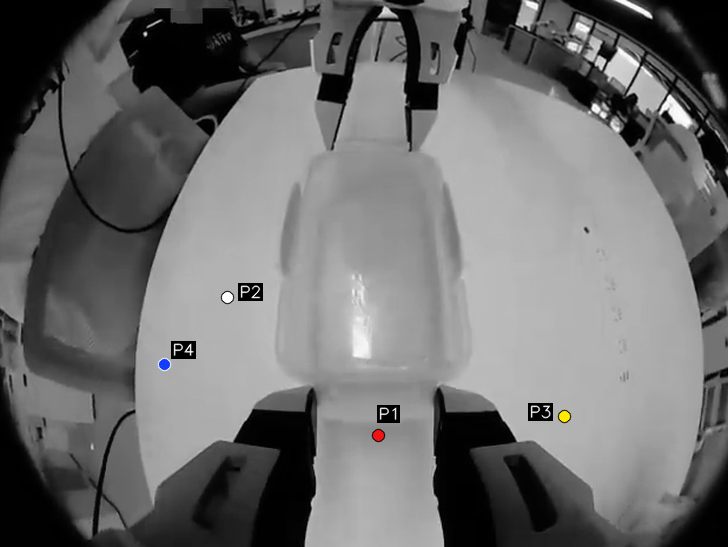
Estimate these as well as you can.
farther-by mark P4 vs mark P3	3.2 centimetres
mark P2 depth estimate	21.8 centimetres
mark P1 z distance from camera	16.9 centimetres
